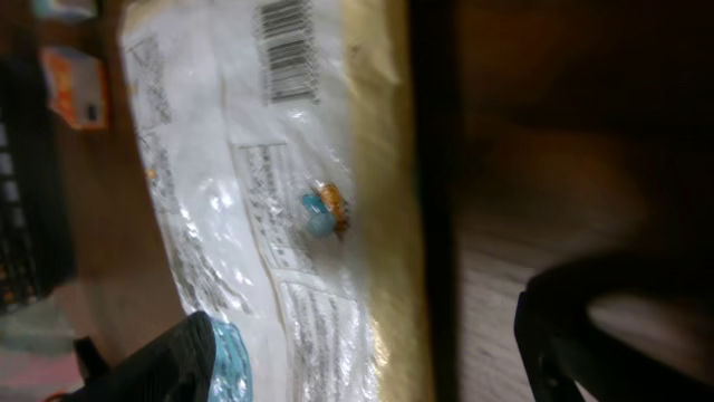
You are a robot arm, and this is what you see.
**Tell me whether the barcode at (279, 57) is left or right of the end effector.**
Left

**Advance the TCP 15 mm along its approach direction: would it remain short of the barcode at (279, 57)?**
Yes

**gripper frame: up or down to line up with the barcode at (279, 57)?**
Up

